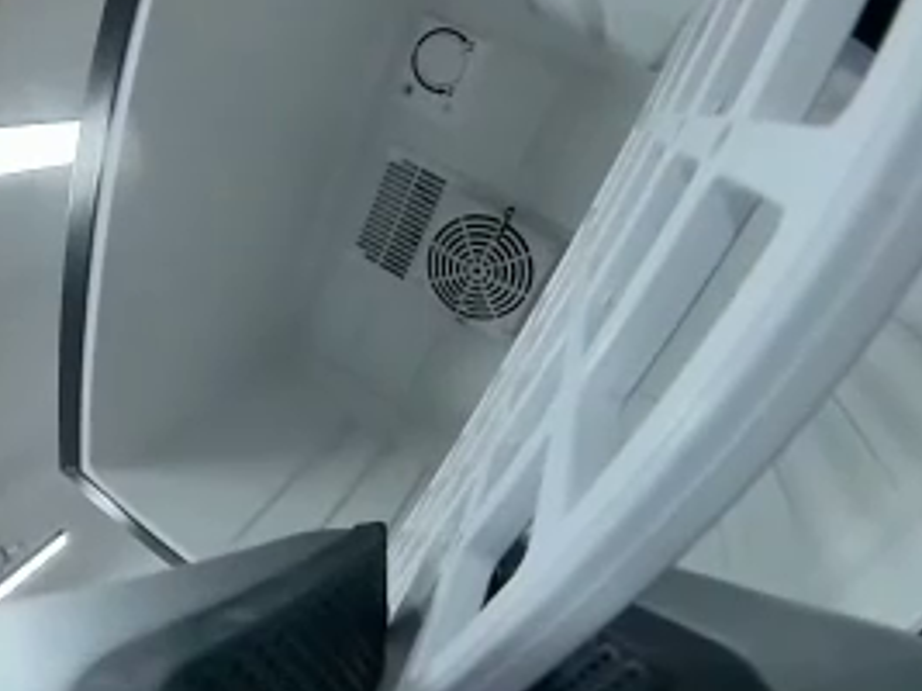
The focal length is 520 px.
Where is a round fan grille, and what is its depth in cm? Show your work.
Pixel: (481, 271)
Endpoints: (426, 267), (533, 267)
Size in pixels = 533 − 426 = 107 px
Actual size ≈ 8.0 cm
Depth = focal length × actual size ÷ size in pixels = 520 × 8.0 ÷ 107 = 38.9 cm
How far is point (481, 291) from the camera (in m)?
0.384
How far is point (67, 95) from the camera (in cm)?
203.2
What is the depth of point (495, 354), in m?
0.400
